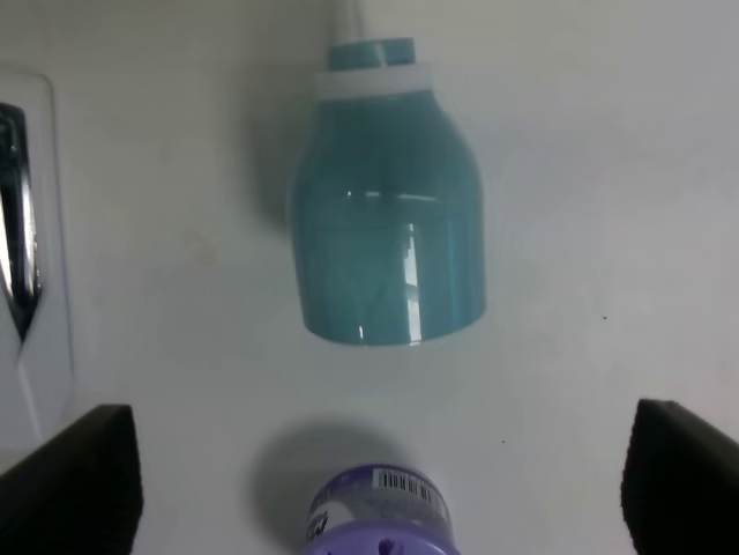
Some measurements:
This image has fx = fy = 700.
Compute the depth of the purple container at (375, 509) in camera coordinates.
27.1 cm
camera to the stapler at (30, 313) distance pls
26.8 cm
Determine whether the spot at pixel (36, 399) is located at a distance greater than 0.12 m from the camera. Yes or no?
yes
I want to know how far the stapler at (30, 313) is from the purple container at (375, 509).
15.0 cm
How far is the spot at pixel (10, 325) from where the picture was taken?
25.6 cm
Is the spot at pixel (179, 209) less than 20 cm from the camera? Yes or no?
no
